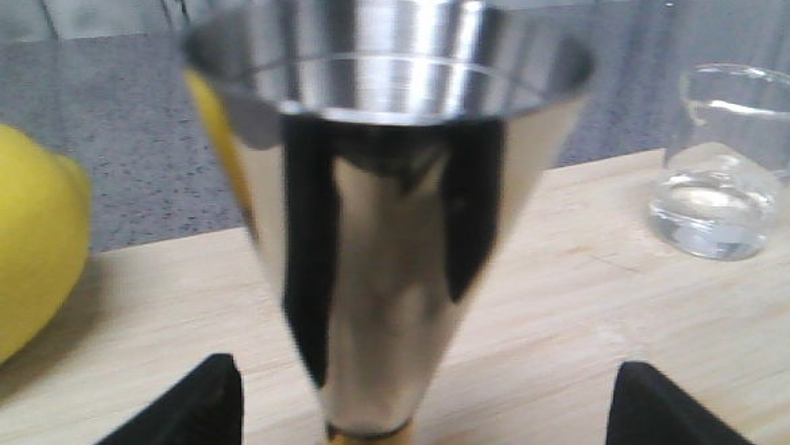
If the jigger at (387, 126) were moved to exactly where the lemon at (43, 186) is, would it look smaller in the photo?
Yes

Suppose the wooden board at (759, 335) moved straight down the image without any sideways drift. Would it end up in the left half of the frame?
No

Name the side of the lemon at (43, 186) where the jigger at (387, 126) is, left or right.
Right

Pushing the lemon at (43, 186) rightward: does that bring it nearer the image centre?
Yes

